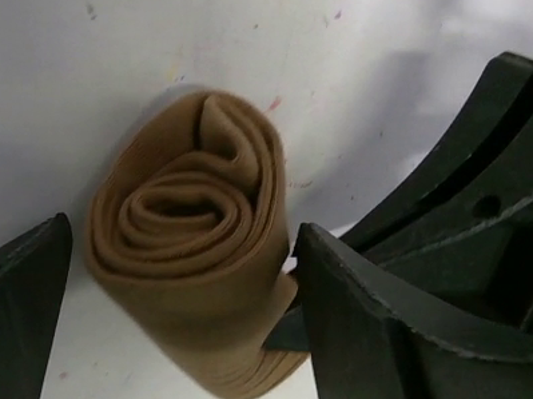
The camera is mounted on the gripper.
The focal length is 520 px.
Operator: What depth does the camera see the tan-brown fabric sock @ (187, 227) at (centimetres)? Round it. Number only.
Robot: 15
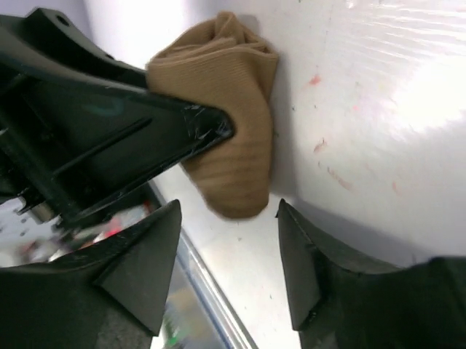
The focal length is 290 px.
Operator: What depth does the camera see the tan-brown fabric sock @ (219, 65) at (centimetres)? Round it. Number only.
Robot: 12
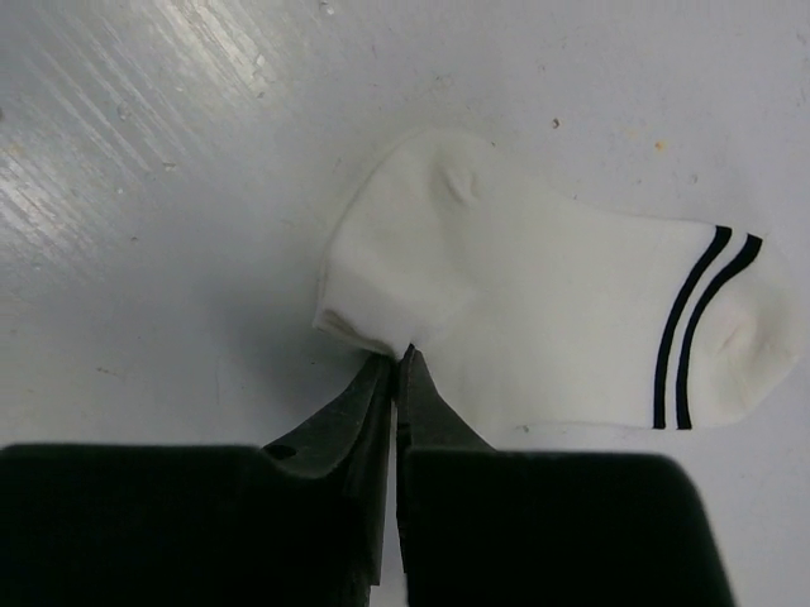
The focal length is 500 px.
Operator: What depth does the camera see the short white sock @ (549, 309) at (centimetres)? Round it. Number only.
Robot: 17
